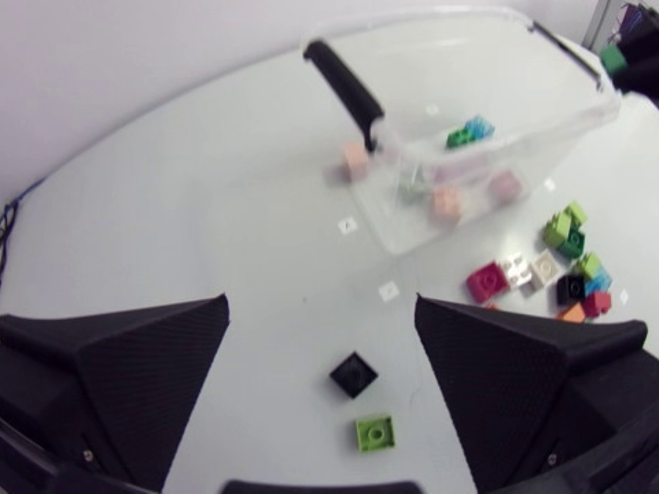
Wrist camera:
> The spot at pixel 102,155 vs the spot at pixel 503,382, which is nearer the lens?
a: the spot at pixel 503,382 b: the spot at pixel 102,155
a
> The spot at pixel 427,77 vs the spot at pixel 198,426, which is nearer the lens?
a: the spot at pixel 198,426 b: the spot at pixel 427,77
a
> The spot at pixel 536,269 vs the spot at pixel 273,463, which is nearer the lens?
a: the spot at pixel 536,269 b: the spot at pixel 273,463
b
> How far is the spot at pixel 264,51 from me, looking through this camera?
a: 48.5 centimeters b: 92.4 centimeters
a
